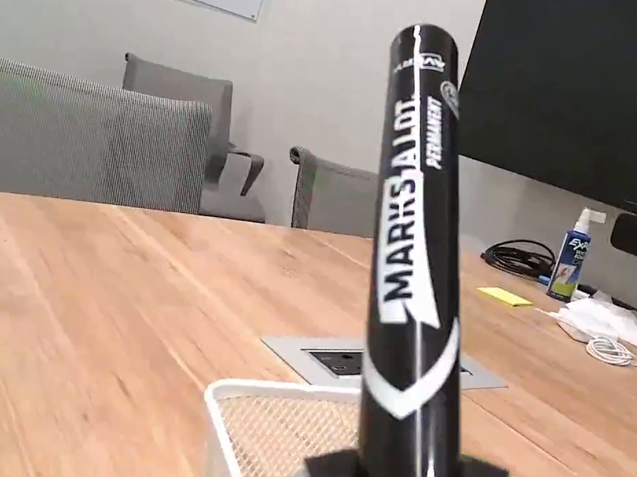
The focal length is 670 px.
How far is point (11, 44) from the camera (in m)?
2.197
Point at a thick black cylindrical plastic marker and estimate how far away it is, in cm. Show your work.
Location: (407, 354)
Endpoints: (362, 385), (458, 387)
Size in pixels = √((458 − 362)² + (387 − 385)²) = 96 px
True size ≈ 1.6 cm
Depth = focal length × true size ÷ size in pixels = 670 × 1.6 ÷ 96 = 11.2 cm
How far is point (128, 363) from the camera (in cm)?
50.9
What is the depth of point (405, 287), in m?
0.138
